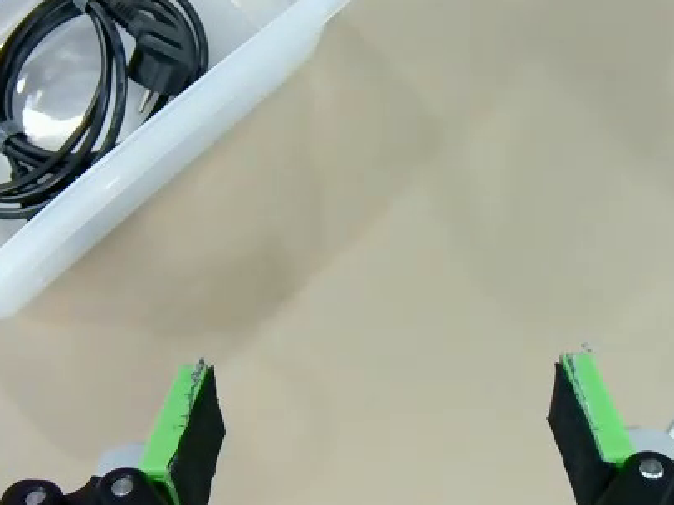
Which has the larger depth value, the surface at (470, 87) or the surface at (301, 424)? The surface at (470, 87) is the more distant one.
i need the depth for the surface at (73, 324) The surface at (73, 324) sits about 35 cm away.
Please compare the surface at (425, 75) and the surface at (0, 241) and say which is nearer to the camera. The surface at (0, 241) is closer.
Tell me the distance between the surface at (301, 424) and the surface at (249, 431). 3 cm
What distance separates the surface at (470, 87) from the surface at (425, 75)? roughly 3 cm
